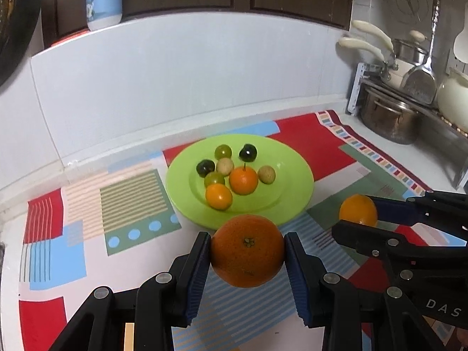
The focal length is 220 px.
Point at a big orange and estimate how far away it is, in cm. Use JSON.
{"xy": [246, 247], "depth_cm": 10.0}
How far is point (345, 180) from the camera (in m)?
0.344
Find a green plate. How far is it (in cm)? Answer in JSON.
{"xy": [282, 199], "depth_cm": 29.0}
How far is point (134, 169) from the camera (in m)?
0.325
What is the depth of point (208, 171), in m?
0.314
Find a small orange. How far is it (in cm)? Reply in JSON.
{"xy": [358, 209], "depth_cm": 13.7}
